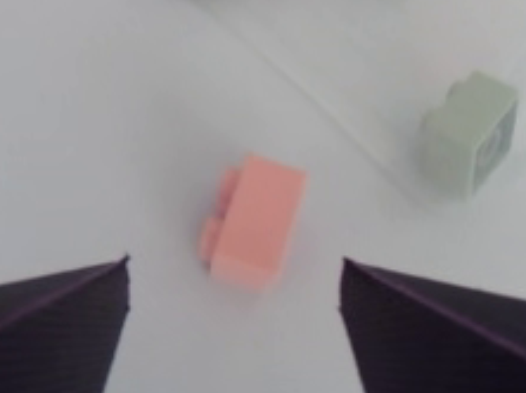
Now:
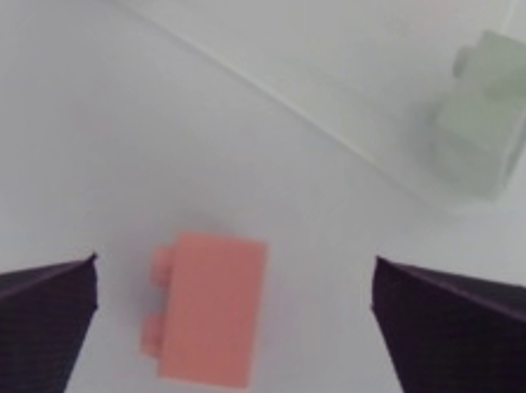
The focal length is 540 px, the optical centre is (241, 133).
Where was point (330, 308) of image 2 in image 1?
[331, 255]
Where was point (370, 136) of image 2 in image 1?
[381, 137]
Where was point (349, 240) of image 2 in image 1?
[353, 208]
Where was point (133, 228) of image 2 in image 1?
[192, 166]
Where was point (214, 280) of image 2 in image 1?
[257, 188]
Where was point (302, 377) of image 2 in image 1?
[300, 304]
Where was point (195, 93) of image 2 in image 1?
[256, 82]
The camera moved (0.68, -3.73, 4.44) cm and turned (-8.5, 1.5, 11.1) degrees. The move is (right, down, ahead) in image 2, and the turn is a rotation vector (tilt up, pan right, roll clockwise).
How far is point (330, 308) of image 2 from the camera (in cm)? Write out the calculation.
Match in image 1: (331, 255)
Lens distortion: too large to triangulate
Depth by eye ~ 13.4 cm
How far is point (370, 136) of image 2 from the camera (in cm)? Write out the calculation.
Match in image 1: (381, 137)
Lens distortion: small
Corrected for the turn = (381, 137) rotated by (8.5, -1.5, -11.1) degrees = (358, 31)
Disparity in y = 31 - 136 = -105 px
Pixels from centre = 31 - 133 = -102 px
Depth = (focal length * move down - pixels from centre * move ahead) / disparity = (540 * (-3.73) - (-102) * 4.44) / (-105) = (-2014.2 - (-452.88)) / (-105) = -1561.32 / (-105) = 14.9 cm
